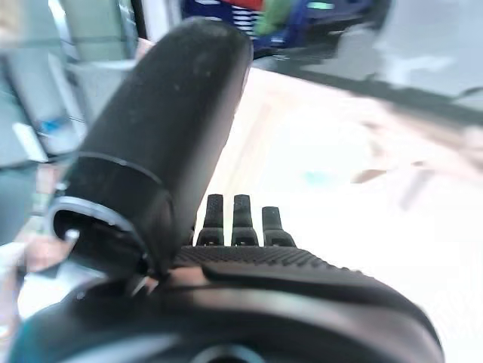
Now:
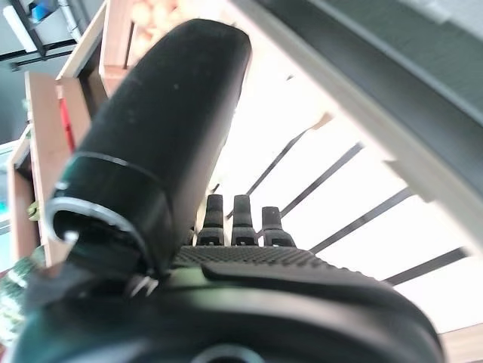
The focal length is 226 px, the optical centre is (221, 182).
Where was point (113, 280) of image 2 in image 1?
on the gripper
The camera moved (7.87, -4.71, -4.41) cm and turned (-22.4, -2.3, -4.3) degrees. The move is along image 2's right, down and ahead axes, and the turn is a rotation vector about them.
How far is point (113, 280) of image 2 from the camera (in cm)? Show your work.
Same point in image 1: it moves with the camera, so can't triangulate
Depth by eye ≈ 5.2 cm
